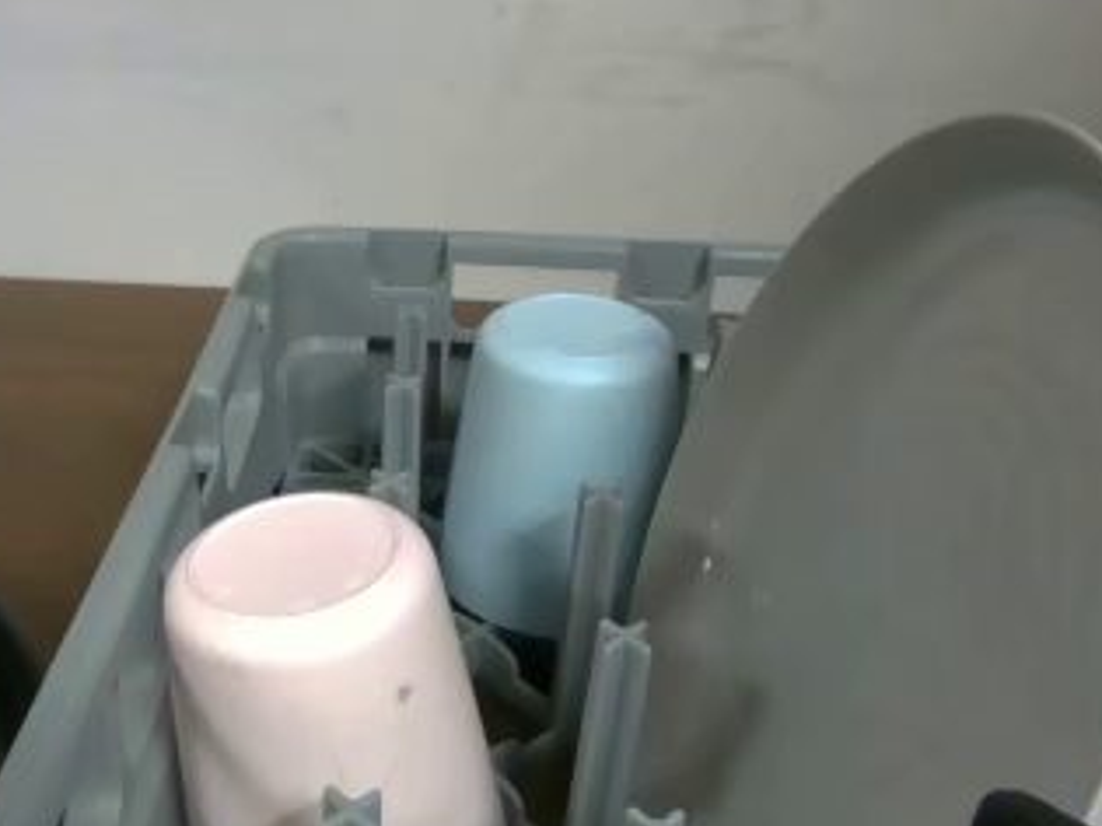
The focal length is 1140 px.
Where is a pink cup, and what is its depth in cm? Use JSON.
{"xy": [323, 698], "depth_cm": 22.1}
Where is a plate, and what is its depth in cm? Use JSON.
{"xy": [946, 565], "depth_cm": 22.3}
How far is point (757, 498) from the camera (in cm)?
29.8
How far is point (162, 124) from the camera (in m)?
0.599
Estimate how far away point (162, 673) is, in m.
0.245
